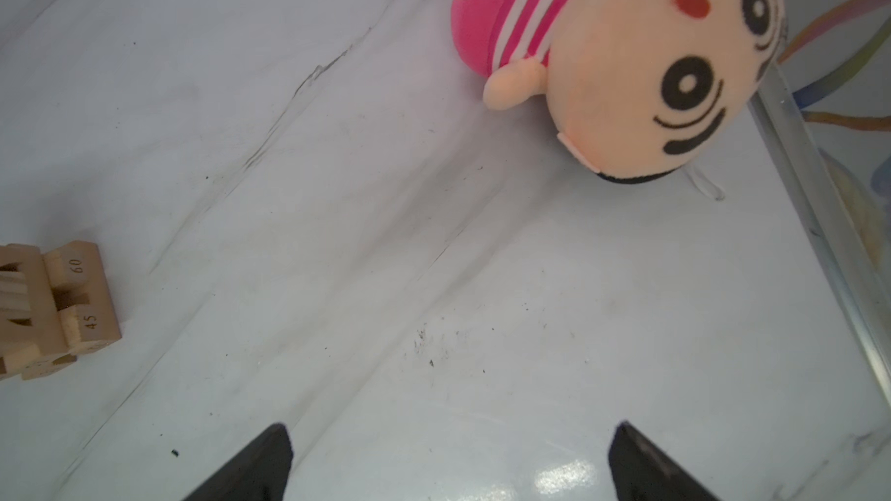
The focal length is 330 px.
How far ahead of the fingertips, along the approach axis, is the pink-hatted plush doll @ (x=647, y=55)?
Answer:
111 millimeters
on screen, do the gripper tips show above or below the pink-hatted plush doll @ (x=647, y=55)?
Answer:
below
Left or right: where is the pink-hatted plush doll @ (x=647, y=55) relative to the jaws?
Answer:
right
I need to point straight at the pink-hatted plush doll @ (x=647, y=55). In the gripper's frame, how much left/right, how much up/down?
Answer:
94 millimeters to the right and 96 millimeters up
